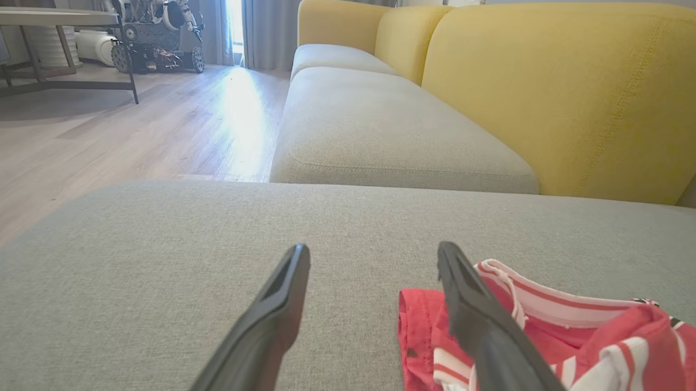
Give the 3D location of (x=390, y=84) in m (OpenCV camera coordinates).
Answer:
(0.170, -0.433, 1.296)

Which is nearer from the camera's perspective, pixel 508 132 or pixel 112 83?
pixel 508 132

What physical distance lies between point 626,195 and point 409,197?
0.552 metres

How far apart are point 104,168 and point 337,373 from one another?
140.3 cm

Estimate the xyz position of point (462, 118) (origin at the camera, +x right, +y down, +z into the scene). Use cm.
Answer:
(34.4, -23.2, 97.1)

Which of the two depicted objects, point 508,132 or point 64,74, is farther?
point 64,74

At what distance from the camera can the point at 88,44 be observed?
2888mm

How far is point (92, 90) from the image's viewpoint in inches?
86.95

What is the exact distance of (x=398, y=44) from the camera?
6.583 ft

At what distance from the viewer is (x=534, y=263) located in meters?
0.294

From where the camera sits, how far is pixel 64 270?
26.6cm

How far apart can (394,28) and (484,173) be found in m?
1.772

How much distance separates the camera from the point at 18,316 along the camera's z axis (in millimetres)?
222

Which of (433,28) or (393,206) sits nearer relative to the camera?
(393,206)

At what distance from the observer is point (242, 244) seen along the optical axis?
30.0cm

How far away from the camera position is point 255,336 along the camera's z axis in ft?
0.228

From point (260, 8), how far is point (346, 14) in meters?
1.184

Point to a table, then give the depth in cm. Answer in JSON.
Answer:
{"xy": [24, 21], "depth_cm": 151.9}
